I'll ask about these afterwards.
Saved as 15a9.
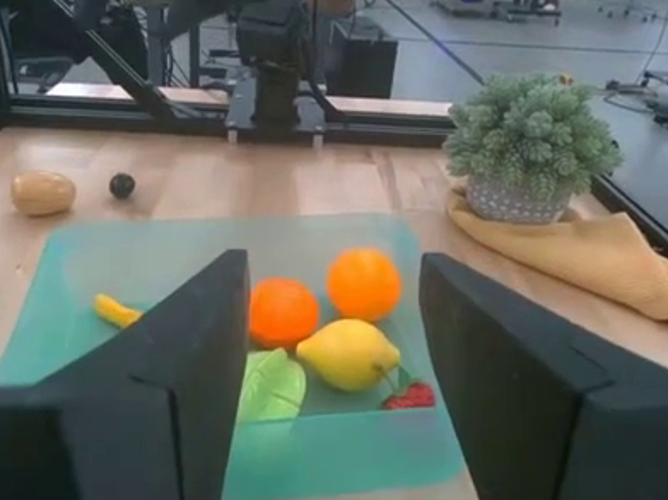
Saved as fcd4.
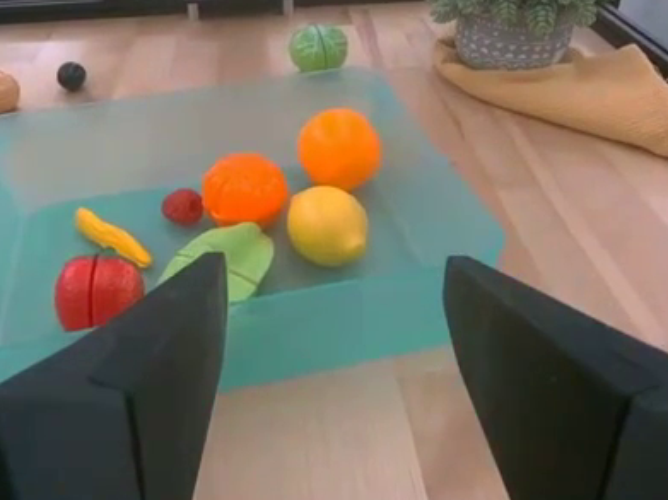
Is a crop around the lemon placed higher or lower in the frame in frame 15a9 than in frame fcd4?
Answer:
lower
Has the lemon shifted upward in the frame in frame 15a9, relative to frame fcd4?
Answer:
no
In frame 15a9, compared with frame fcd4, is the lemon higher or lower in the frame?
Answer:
lower
